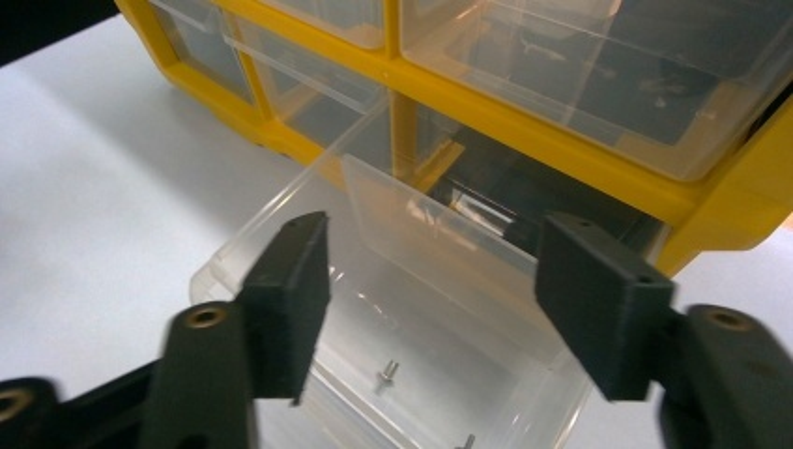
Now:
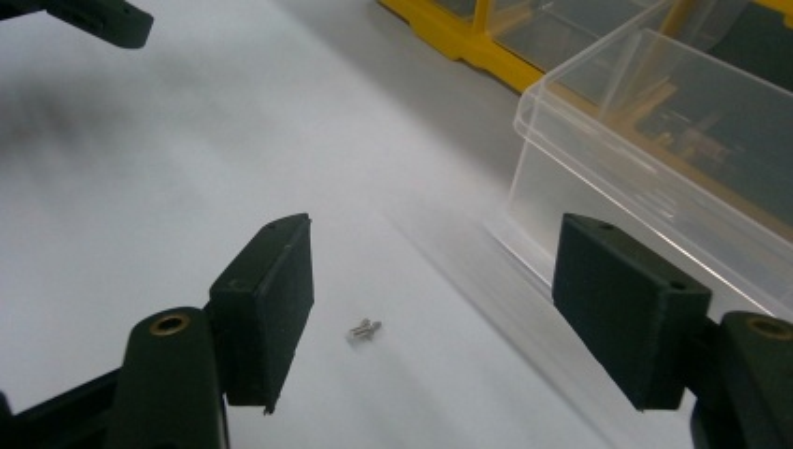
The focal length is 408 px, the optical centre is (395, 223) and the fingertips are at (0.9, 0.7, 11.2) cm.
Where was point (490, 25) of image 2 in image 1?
[278, 110]
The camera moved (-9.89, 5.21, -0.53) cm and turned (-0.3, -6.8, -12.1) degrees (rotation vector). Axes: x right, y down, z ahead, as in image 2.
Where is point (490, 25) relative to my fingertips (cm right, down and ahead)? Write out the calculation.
Same point in image 1: (278, 110)
Lens distortion: small
With the camera's turn undone = (278, 110) rotated by (0.3, 6.8, 12.1) degrees = (354, 94)
Shift in x = 354 - 490 = -136 px
Pixels from centre = 354 - 395 = -41 px
Depth = (focal length * move right - pixels from centre * move ahead) / shift = (408 * (-9.89) - (-41) * (-0.53)) / (-136) = (-4035.12 - 21.73) / (-136) = -4056.85 / (-136) = 29.8 cm
Right of the camera: about 7.0 cm
Down from the camera: about -14.7 cm
Offset = (right, down, depth) - fingertips = (7.0, -14.7, 29.8) - (0.9, 0.7, 11.2) = (6.1, -15.4, 18.6) cm
Would the fingertips close on that exact spot? no
